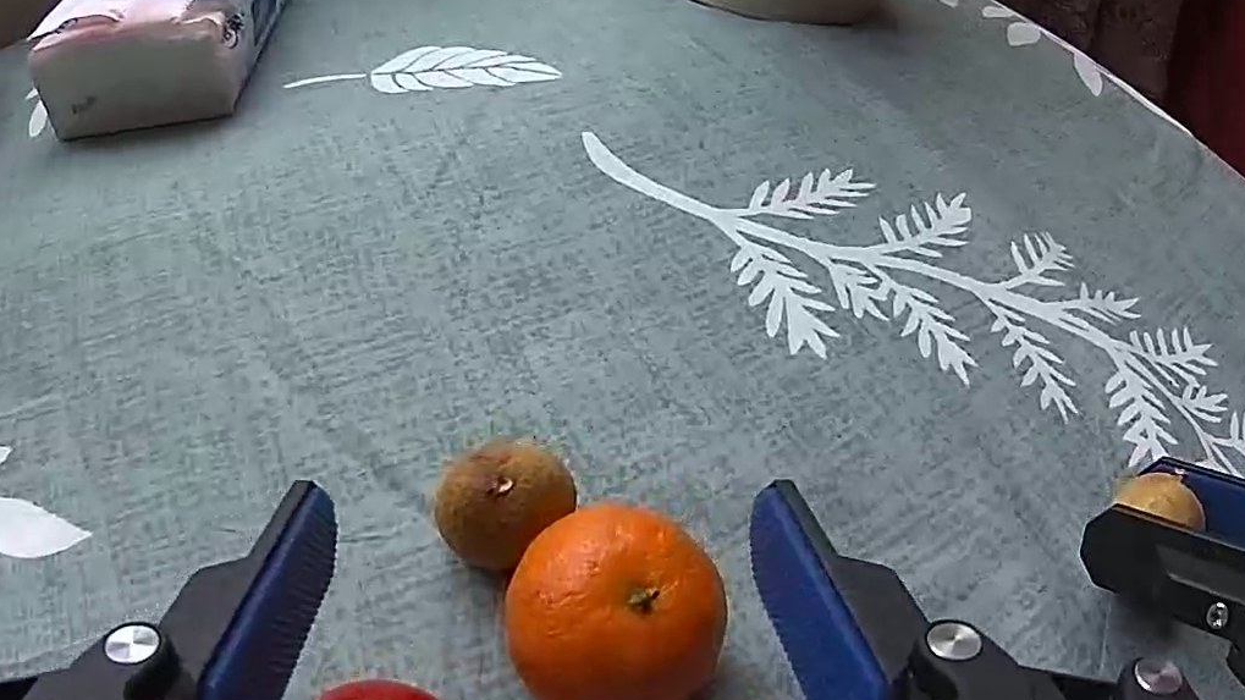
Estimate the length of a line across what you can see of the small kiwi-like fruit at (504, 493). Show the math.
True size ≈ 2.7 cm
Edge pixels: (450, 547), (548, 451)
Size in pixels = √((548 − 450)² + (547 − 451)²) = 137 px
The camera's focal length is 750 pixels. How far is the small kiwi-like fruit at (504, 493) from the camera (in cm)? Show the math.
Depth = focal length × true size / size in pixels = 750 × 2.7 / 137 = 14.8 cm
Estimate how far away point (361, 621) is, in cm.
14.1
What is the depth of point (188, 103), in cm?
27.3
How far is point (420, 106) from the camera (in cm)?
26.7
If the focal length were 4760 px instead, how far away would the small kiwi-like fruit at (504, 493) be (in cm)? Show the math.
Depth = focal length × true size / size in pixels = 4760 × 2.7 / 137 = 93.8 cm
